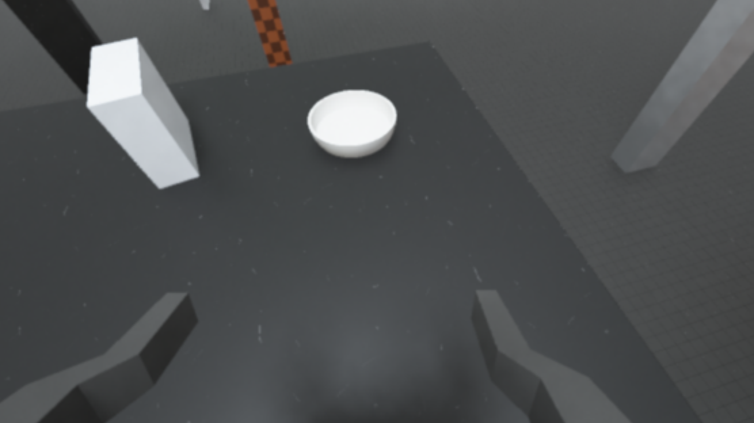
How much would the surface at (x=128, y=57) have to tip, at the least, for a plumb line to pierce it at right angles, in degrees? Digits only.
0

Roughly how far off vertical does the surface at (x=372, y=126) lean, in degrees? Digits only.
90

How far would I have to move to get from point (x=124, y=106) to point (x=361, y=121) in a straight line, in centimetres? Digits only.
24

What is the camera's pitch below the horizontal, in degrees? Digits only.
52

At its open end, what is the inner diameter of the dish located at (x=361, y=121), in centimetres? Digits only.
10

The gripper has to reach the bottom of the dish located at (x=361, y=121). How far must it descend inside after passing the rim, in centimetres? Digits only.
2

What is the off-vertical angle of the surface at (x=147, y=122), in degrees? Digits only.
0

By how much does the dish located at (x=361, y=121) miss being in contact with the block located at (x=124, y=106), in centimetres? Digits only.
14

